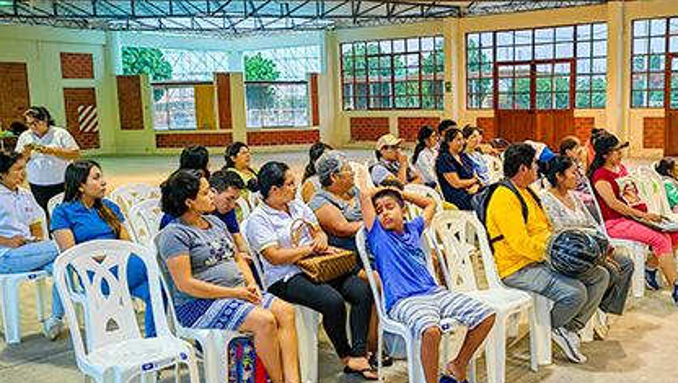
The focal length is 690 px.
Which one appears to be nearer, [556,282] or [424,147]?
[556,282]

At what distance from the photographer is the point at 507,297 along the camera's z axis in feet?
10.8

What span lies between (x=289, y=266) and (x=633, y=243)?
2.45 meters

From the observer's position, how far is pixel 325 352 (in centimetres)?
377

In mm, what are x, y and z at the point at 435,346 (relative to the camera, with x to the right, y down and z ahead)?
(402, 641, 2817)

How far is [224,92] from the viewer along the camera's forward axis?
17940mm

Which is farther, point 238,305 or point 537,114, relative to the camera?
point 537,114

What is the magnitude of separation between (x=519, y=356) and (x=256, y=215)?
5.08 feet

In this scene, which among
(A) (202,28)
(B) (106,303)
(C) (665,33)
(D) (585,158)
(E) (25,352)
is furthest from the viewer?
(A) (202,28)

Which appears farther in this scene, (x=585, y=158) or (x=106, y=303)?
(x=585, y=158)

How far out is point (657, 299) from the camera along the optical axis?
4394mm

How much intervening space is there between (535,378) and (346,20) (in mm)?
16531

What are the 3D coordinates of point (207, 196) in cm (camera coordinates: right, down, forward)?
(-58, 2, 317)

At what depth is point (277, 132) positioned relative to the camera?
18700 mm

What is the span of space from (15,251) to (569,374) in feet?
10.1

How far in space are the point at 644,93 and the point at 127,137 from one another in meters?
12.8

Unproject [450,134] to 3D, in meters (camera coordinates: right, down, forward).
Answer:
(0.87, -0.45, 5.31)

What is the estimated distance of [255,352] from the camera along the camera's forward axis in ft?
9.94

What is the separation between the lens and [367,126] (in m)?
18.7

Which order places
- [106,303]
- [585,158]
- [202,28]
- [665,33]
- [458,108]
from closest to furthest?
[106,303]
[585,158]
[665,33]
[458,108]
[202,28]

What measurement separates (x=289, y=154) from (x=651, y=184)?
43.7 feet

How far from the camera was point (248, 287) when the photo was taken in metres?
3.11

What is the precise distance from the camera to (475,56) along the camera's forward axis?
53.7ft
